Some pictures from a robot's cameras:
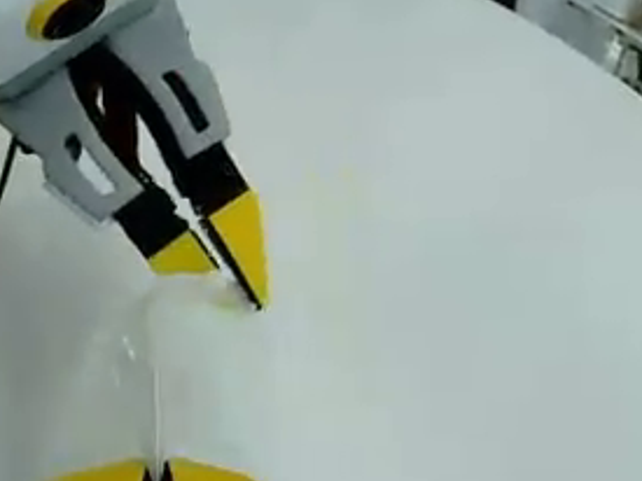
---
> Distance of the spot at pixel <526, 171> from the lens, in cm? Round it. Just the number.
49
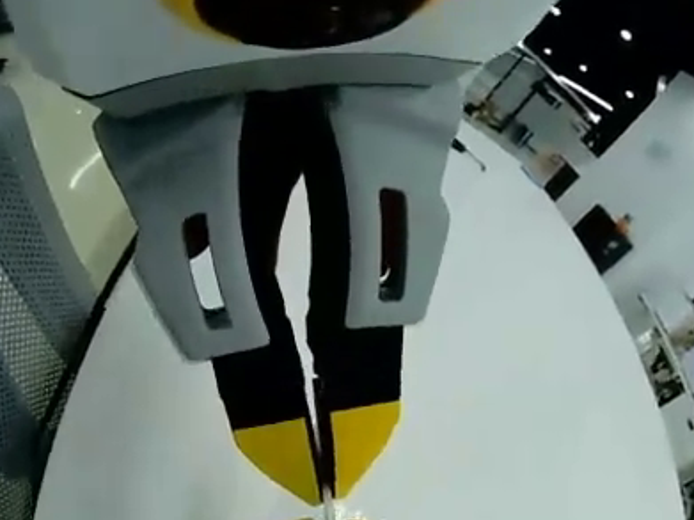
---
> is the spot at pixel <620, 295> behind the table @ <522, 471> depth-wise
yes
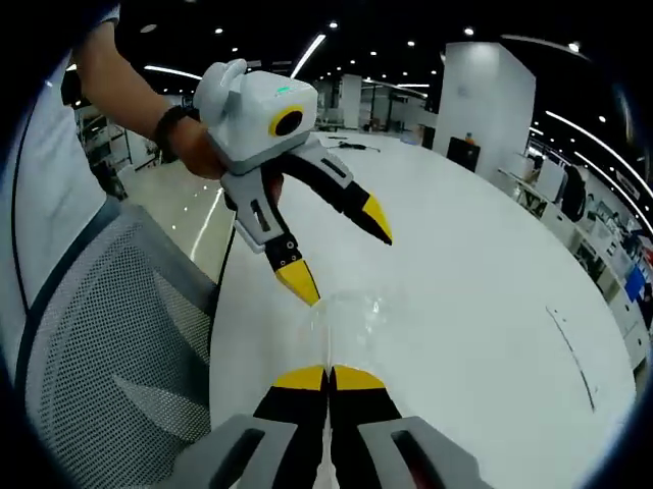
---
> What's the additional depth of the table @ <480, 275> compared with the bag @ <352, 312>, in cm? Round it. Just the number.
6
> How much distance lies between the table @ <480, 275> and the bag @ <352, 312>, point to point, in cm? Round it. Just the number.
26
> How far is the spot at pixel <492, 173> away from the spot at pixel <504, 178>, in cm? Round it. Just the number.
20
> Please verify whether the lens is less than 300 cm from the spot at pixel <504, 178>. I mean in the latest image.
yes
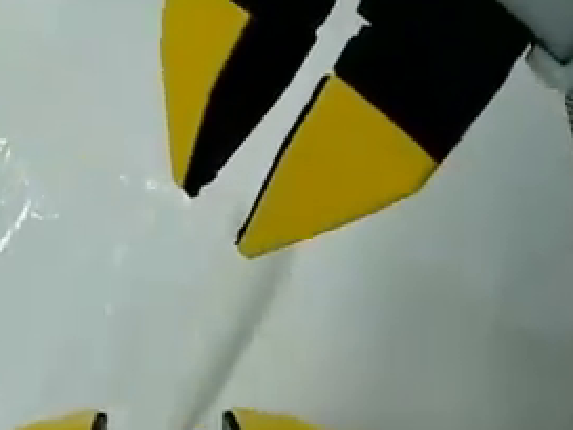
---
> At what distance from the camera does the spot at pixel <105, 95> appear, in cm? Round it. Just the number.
25
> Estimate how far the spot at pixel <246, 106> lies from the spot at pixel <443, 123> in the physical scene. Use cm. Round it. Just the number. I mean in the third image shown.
303
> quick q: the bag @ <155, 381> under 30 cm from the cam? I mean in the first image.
yes
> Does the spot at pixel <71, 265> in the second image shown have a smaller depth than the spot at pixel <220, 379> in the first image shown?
yes
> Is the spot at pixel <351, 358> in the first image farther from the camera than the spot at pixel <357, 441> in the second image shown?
yes
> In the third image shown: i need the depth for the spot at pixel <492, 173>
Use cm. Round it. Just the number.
177
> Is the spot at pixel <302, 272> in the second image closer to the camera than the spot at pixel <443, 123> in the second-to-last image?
yes
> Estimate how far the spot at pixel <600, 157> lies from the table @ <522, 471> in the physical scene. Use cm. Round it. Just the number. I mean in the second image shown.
295
